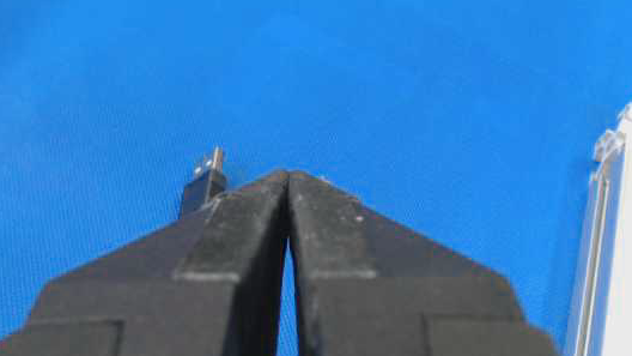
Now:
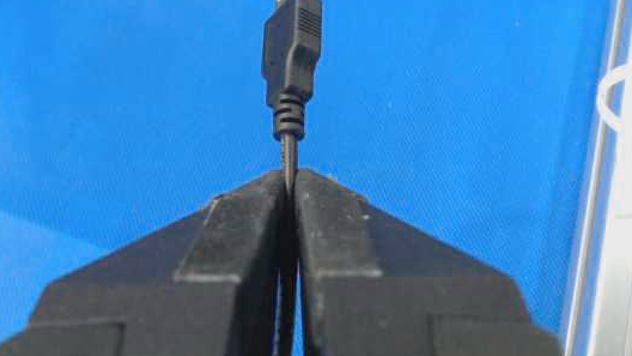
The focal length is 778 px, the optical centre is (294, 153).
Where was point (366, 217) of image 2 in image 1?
on the gripper
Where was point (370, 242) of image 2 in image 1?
on the gripper
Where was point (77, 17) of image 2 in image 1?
out of view
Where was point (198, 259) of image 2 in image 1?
on the gripper
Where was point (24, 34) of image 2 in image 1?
out of view
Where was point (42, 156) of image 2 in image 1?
out of view
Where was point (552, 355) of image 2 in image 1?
on the gripper
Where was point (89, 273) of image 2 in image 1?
on the gripper
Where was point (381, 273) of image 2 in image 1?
on the gripper
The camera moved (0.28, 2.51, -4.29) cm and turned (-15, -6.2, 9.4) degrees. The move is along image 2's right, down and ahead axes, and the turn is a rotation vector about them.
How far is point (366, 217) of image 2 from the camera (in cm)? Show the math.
Same point in image 1: it moves with the camera, so can't triangulate
Estimated depth ≈ 11.8 cm
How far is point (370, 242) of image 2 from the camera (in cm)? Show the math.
Same point in image 1: it moves with the camera, so can't triangulate
Estimated depth ≈ 10.4 cm
